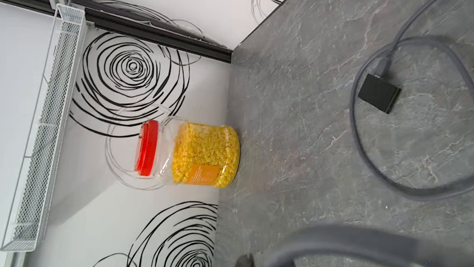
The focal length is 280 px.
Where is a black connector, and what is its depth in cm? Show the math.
Location: (379, 92)
Edge pixels: (362, 84), (395, 101)
Apparent size = √((395 - 362)² + (101 - 84)²) = 37 px
Actual size ≈ 4.2 cm
Distance = focal length × actual size / apparent size = 280 × 4.2 / 37 = 31.8 cm
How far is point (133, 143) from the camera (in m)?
0.695
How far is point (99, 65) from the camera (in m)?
0.688
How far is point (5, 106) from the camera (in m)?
0.587
